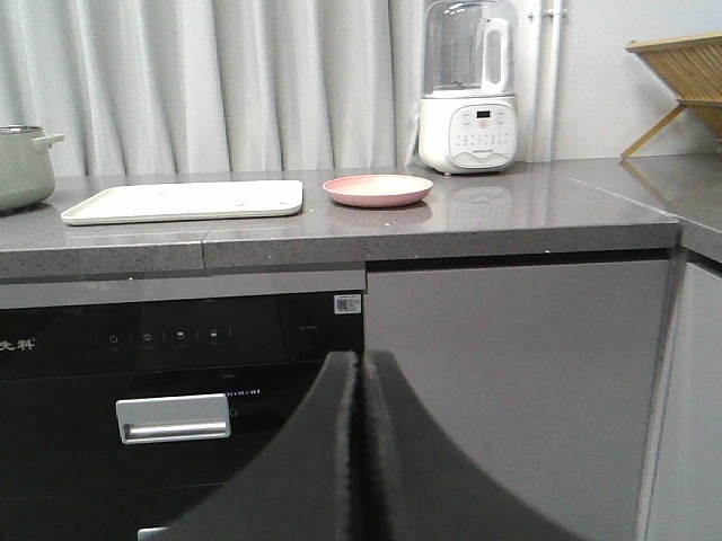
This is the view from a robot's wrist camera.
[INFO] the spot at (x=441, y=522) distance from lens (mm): 61
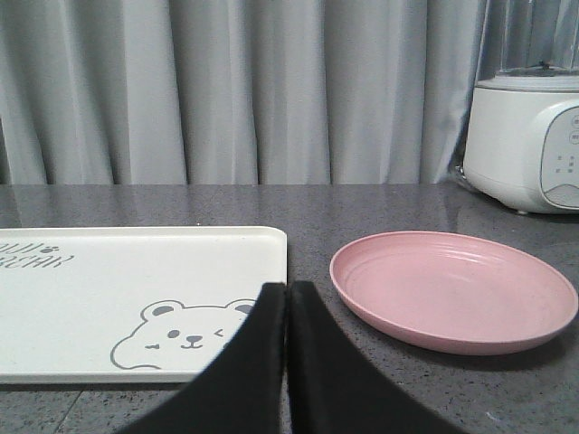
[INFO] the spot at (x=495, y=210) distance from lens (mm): 636
